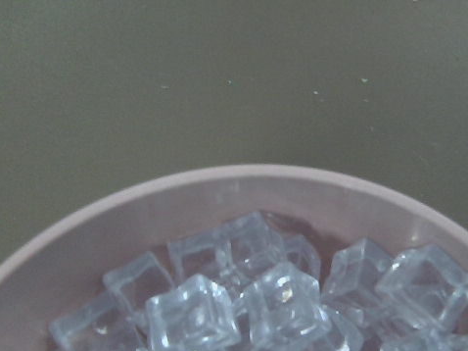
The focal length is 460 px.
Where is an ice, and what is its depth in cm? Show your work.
Location: (190, 319)
Edge pixels: (150, 341), (230, 301)
Size in the image = sqrt((230 - 150)^2 + (341 - 301)^2) = 89 px
Real size: about 3.2 cm
Distance from the camera = focal length * real size / size in the image = 460 * 3.2 / 89 = 16.5 cm
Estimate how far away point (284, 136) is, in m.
0.224
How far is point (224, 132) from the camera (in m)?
0.223
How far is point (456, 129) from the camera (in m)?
0.228
